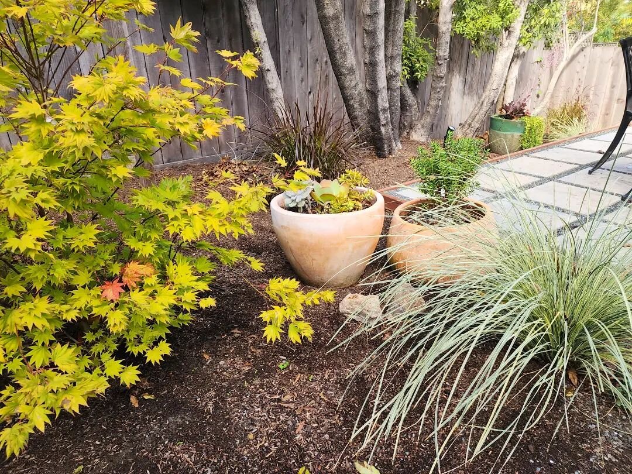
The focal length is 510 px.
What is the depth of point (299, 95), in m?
4.00
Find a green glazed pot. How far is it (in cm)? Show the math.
Pixel: (505, 134)
Edge pixels: (502, 154), (507, 119)
Apparent size = sqrt((507 - 502)^2 + (154 - 119)^2) = 35 px
True size ≈ 32.5 cm
Depth = focal length * true size / apparent size = 510 * 32.5 / 35 = 473.6 cm
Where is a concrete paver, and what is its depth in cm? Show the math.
Pixel: (571, 197)
Edge pixels: (524, 192), (619, 201)
Apparent size = sqrt((619 - 524)^2 + (201 - 192)^2) = 95 px
True size ≈ 56.5 cm
Depth = focal length * true size / apparent size = 510 * 56.5 / 95 = 303.3 cm
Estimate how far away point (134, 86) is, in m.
1.42
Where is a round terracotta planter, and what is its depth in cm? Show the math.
Pixel: (328, 242)
Edge pixels: (278, 242), (378, 239)
Apparent size = sqrt((378 - 278)^2 + (242 - 239)^2) = 100 px
True size ≈ 42.5 cm
Depth = focal length * true size / apparent size = 510 * 42.5 / 100 = 216.8 cm
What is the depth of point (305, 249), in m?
2.17
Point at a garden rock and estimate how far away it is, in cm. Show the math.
Pixel: (361, 306)
Edge pixels: (338, 306), (381, 308)
Apparent size = sqrt((381 - 338)^2 + (308 - 306)^2) = 43 px
True size ≈ 17.0 cm
Depth = focal length * true size / apparent size = 510 * 17.0 / 43 = 201.6 cm
